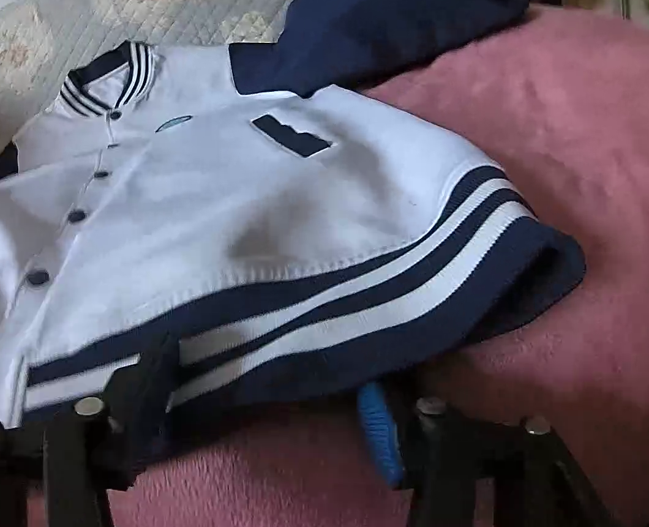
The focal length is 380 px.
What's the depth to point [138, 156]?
The estimated depth of point [138, 156] from the camera is 38.8 centimetres.
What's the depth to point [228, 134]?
The estimated depth of point [228, 134] from the camera is 32.4 centimetres.
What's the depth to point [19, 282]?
The estimated depth of point [19, 282] from the camera is 19.8 centimetres.
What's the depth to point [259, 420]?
The estimated depth of point [259, 420] from the camera is 10.4 centimetres.
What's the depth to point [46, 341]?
The estimated depth of point [46, 341] from the camera is 13.5 centimetres.
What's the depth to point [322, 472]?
The estimated depth of point [322, 472] from the camera is 9.3 centimetres.
